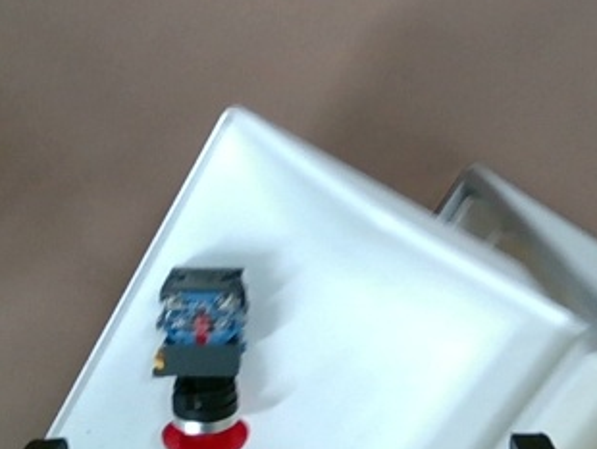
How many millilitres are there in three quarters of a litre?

750 millilitres

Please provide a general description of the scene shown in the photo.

A white, shallow tray-like object with raised edges lies at an angle on a plain brown surface. On it rests a push-button switch with a red cap, a black neck and a dark grey and blue body. Part of a grey-edged container is visible on the right.

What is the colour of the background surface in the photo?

Brown

need distance the spot at pixel (180, 426) to the button near (203, 370)
Measure in mm.

33

How far away from the viewer does the point near (393, 351) sit (mm)?

350

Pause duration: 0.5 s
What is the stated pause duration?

0.5 s

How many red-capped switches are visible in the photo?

One

